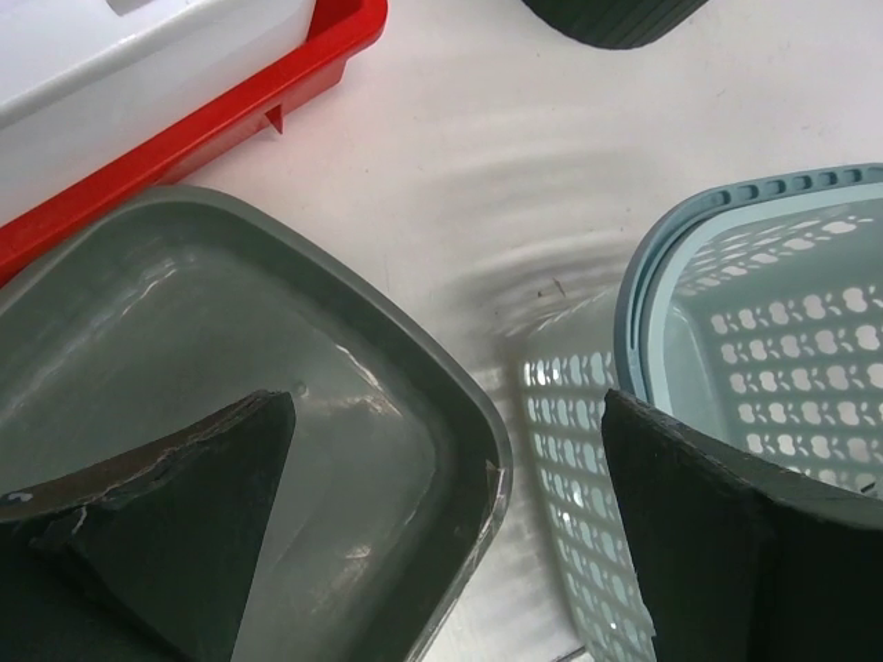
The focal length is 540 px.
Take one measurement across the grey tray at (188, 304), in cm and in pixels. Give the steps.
Physical size ≈ 25.3 cm
Opposite edges: (22, 271), (461, 586)
Size in pixels = √((461 - 22)² + (586 - 271)²) = 540 px
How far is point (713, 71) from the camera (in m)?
0.441
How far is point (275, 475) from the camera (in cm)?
14.2
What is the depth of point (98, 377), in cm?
28.9
